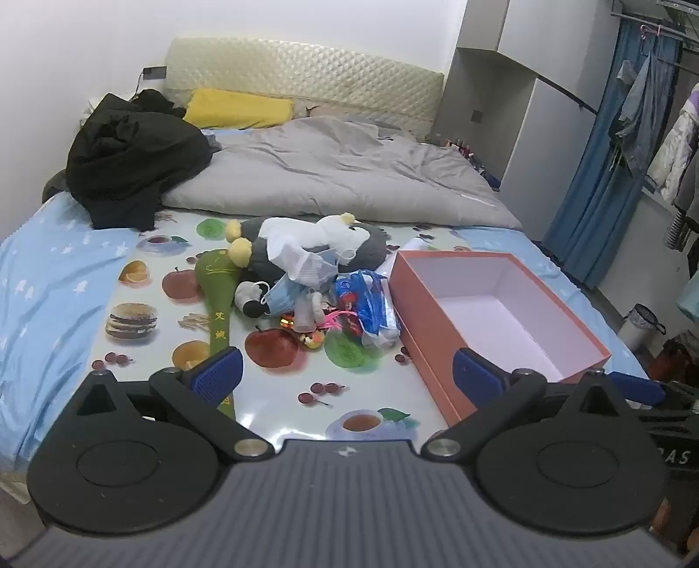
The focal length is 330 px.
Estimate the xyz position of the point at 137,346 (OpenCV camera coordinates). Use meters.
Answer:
(-0.327, 0.112, 0.423)

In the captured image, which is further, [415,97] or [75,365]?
[415,97]

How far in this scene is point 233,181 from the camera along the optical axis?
0.832 meters

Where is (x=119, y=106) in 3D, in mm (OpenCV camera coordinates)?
(-832, -610, 854)

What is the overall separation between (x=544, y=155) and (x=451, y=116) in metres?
0.725

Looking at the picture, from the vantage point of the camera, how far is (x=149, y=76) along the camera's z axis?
155.4 cm

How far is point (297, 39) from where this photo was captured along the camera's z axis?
166.9cm

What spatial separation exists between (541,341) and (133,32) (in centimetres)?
260.3

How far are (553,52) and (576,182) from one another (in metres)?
1.059

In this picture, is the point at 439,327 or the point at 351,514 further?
the point at 439,327

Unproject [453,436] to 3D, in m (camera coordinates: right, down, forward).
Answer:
(0.023, 0.036, 0.064)

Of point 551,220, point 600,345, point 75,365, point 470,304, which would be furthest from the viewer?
point 551,220

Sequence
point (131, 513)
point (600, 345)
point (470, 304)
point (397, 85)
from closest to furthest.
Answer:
1. point (131, 513)
2. point (600, 345)
3. point (470, 304)
4. point (397, 85)

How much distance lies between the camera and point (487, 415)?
0.071 meters

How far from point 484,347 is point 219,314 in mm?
484

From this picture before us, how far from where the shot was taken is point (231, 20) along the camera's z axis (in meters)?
1.491

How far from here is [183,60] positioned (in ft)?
4.987

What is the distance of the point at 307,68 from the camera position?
1.743 metres

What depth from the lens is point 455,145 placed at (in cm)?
216.8

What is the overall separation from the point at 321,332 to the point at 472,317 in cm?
33.9

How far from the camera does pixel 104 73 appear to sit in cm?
137.0

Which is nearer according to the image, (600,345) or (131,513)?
(131,513)

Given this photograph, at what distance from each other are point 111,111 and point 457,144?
216.0 centimetres
